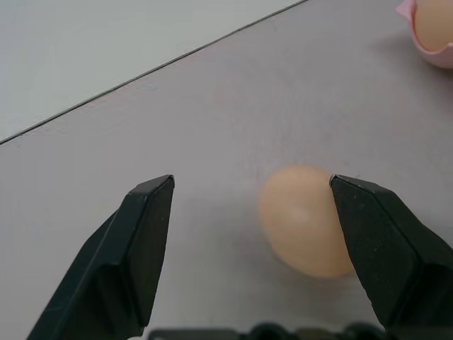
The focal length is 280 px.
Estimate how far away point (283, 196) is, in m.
0.11
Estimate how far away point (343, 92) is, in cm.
15.8
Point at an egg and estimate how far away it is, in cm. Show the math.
Pixel: (296, 205)
Edge pixels: (289, 167), (314, 275)
Size in pixels = √((314 − 289)² + (275 − 167)²) = 111 px
True size ≈ 4.4 cm
Distance from the camera = focal length × true size / size in pixels = 280 × 4.4 / 111 = 11.1 cm
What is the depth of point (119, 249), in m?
0.06
